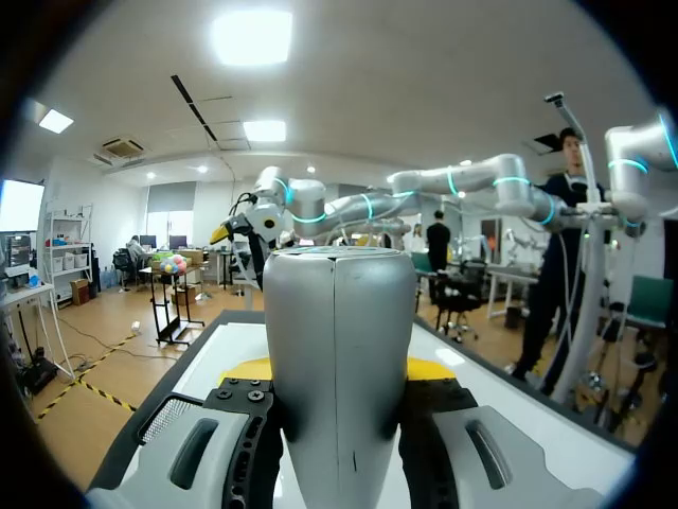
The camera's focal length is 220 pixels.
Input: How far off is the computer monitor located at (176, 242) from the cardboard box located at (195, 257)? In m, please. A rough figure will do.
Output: 2.97 m
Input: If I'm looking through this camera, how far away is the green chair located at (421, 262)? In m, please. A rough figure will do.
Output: 2.55 m
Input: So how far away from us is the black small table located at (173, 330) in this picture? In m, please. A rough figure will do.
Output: 1.87 m
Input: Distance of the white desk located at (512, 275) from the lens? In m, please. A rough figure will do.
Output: 2.52 m
